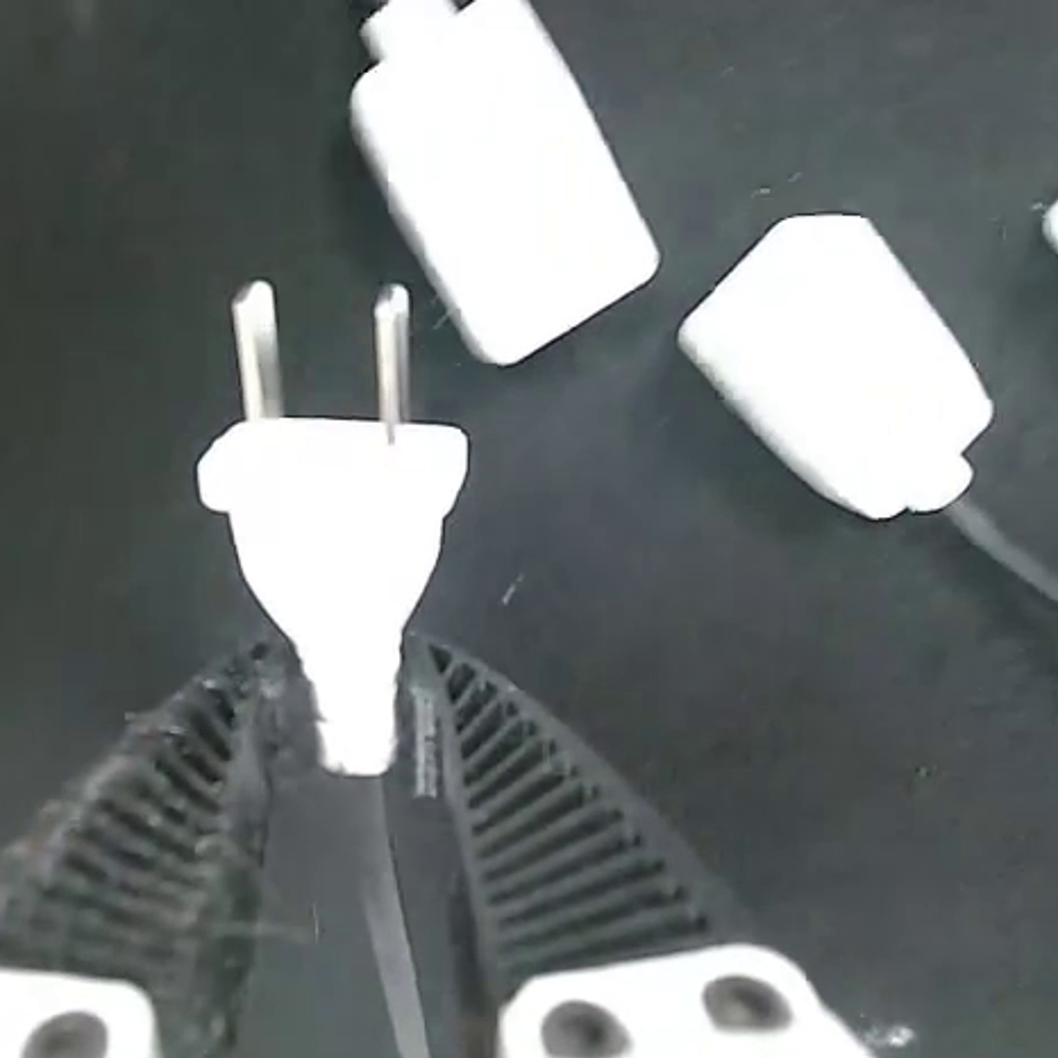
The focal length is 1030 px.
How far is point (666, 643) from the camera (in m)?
0.203
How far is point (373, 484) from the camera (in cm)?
10.5
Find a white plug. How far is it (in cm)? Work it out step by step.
Pixel: (820, 341)
Edges: (748, 257), (963, 490)
Size in the image = sqrt((963 - 748)^2 + (490 - 257)^2) = 317 px
Real size: about 5.7 cm
Depth = focal length * real size / size in the image = 1030 * 5.7 / 317 = 18.5 cm
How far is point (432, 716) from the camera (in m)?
0.112
